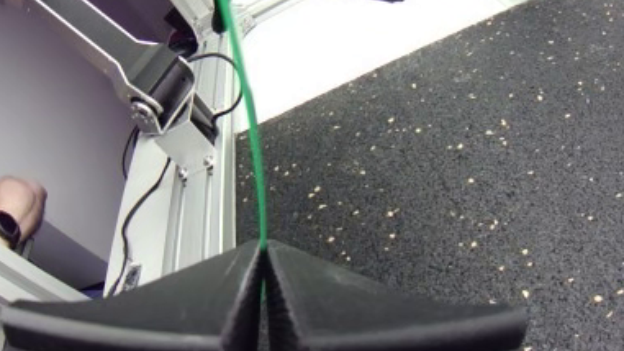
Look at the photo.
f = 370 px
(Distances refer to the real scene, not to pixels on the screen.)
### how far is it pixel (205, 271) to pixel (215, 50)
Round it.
65 cm

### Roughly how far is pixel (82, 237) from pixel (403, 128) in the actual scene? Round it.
148 cm

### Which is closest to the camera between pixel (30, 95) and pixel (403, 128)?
pixel (403, 128)

